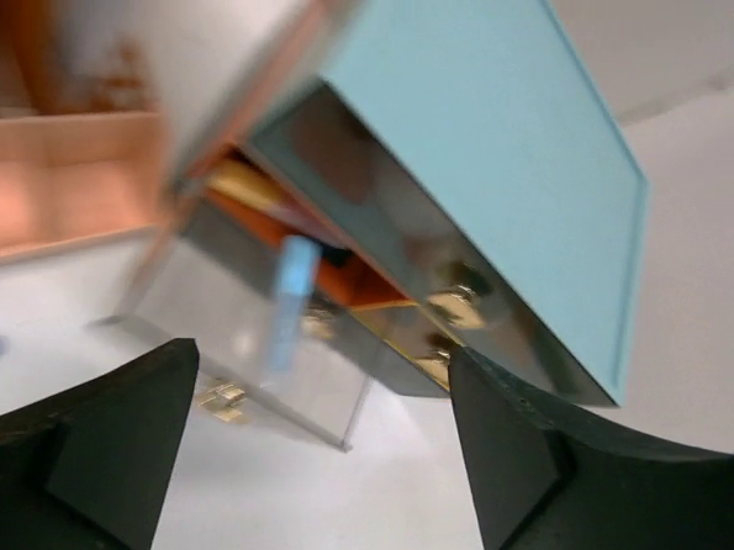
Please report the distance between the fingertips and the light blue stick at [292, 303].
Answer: ~19.8 centimeters
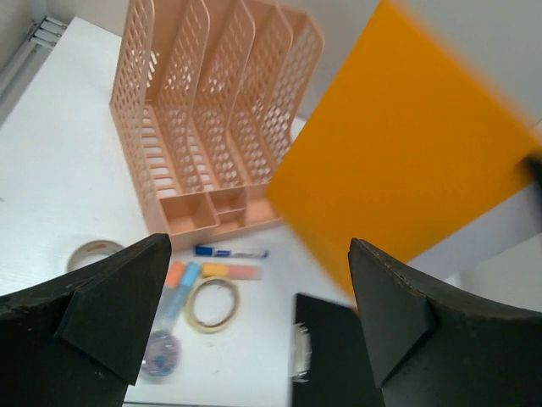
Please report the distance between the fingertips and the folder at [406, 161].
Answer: ~23.4 centimeters
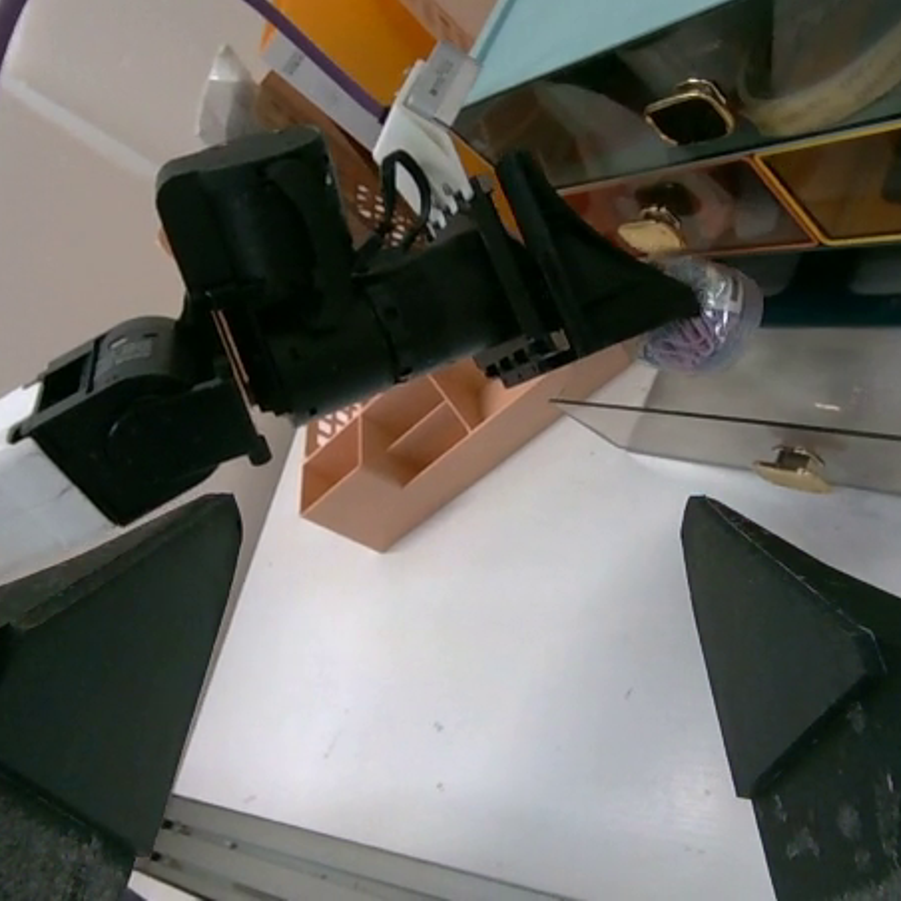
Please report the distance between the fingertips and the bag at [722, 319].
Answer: ~25.3 centimeters
